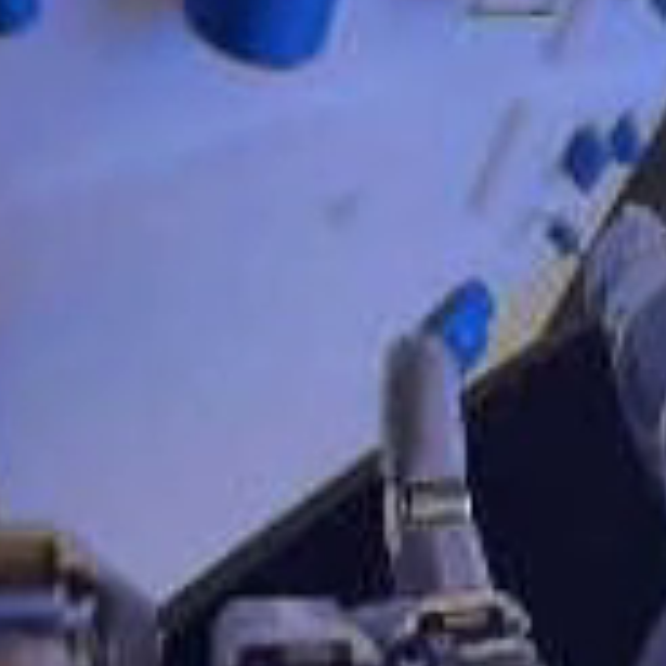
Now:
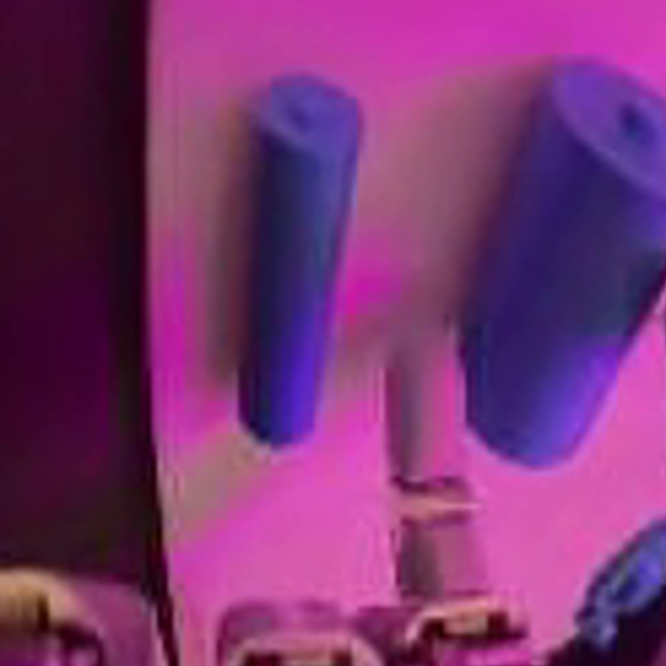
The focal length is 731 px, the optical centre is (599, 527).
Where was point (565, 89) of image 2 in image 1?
out of view
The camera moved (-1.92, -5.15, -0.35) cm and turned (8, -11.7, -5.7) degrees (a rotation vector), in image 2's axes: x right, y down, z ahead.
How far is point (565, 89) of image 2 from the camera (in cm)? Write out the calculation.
Same point in image 1: out of view, so can't triangulate
Estimated depth ≈ 11.1 cm
